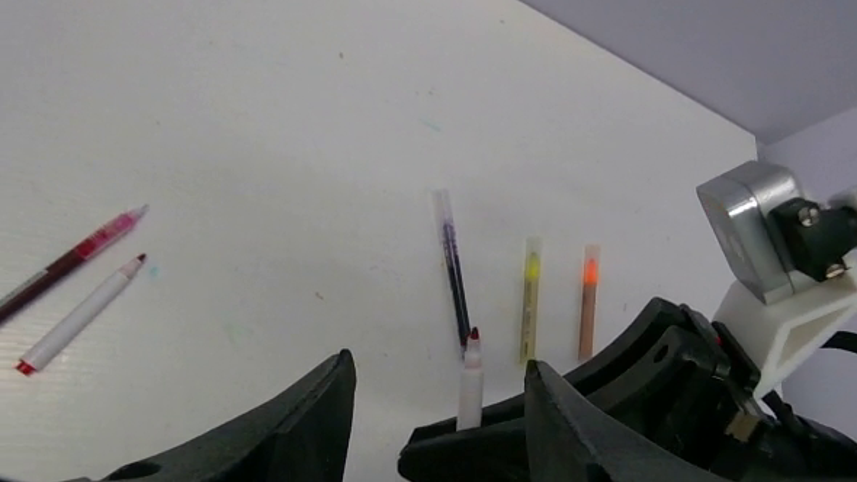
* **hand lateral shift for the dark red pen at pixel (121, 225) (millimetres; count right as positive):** -197
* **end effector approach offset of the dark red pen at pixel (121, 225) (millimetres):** 162
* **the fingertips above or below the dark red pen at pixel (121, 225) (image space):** below
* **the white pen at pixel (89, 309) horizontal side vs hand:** left
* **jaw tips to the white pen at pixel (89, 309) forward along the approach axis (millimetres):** 115
